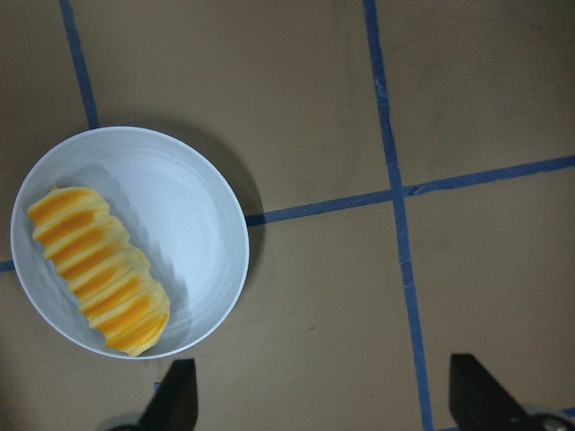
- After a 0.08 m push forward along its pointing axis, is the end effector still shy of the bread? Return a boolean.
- true
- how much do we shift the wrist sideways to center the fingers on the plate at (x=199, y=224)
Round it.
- left 0.09 m
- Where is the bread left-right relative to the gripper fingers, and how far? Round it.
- left 0.17 m
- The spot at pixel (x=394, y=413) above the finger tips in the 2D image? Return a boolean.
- false
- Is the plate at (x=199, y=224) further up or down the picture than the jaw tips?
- up
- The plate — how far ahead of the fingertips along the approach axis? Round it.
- 0.22 m
